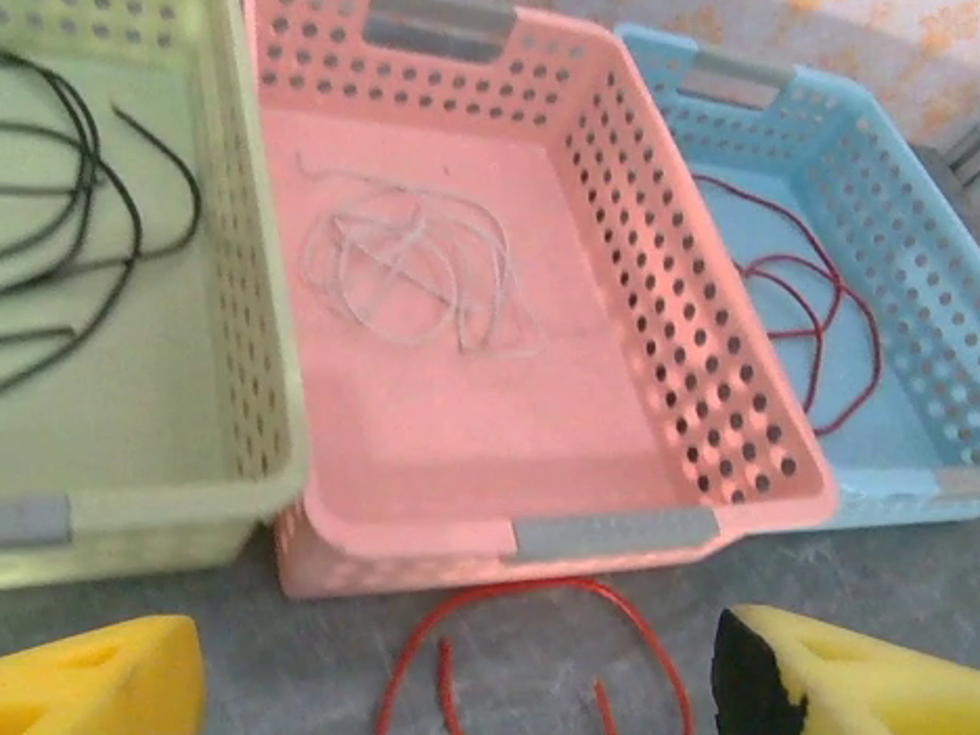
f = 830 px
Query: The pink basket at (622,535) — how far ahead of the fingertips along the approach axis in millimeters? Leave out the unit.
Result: 146
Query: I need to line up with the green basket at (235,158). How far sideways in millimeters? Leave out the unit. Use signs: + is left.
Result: 88
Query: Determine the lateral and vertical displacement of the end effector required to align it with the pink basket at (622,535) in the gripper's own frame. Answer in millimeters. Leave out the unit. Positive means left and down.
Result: -55, 100
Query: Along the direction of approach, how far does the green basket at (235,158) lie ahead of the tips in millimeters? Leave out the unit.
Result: 256
